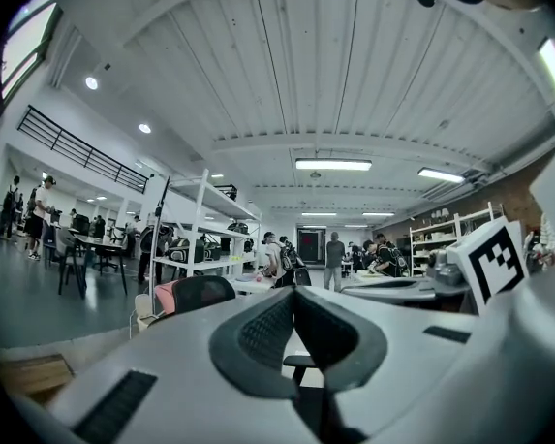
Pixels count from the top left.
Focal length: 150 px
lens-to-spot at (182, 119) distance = 1.5m
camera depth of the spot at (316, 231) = 5.1m
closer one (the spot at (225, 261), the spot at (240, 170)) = The spot at (225, 261)
